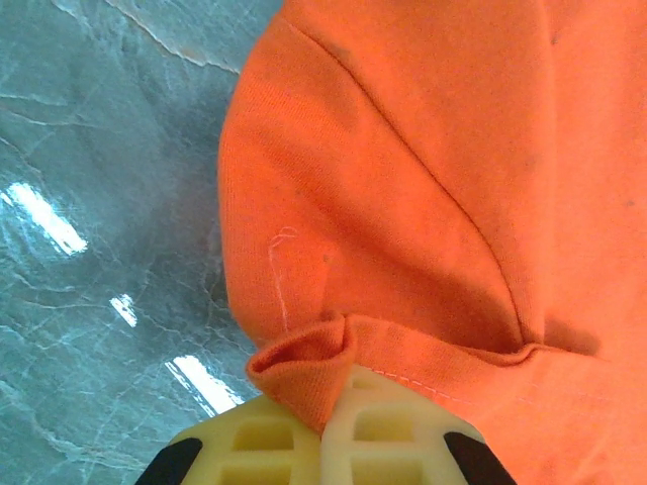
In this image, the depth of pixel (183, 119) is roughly 4 in.
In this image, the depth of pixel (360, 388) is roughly 3 in.
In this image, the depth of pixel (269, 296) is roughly 4 in.
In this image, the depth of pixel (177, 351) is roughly 4 in.
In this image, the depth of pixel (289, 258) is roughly 4 in.
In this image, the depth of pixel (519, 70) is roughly 4 in.
